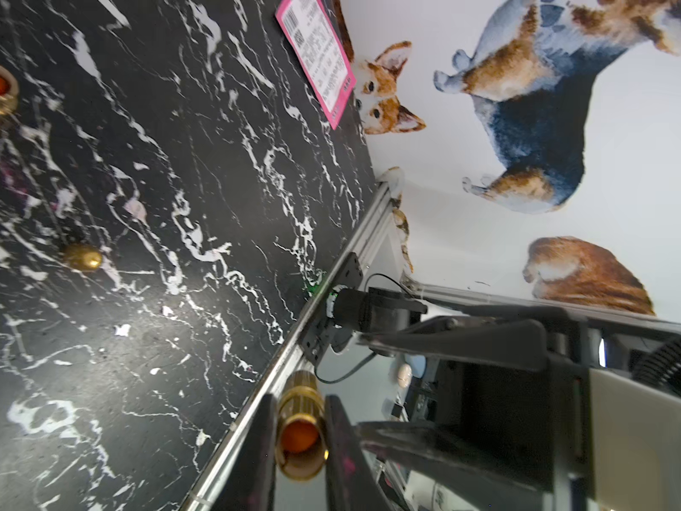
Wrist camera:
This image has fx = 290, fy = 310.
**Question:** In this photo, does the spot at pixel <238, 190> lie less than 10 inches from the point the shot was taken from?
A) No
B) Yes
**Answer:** A)

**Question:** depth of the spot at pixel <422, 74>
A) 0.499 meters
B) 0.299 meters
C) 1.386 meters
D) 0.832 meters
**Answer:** A)

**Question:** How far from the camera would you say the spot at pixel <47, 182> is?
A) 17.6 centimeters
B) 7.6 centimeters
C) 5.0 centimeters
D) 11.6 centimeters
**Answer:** A)

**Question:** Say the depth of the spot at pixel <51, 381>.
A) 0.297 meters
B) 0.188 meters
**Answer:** B)

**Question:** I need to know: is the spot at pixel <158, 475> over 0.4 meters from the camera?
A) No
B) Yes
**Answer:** A)

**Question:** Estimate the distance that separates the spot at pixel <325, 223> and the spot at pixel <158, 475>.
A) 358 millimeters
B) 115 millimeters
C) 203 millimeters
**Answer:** A)

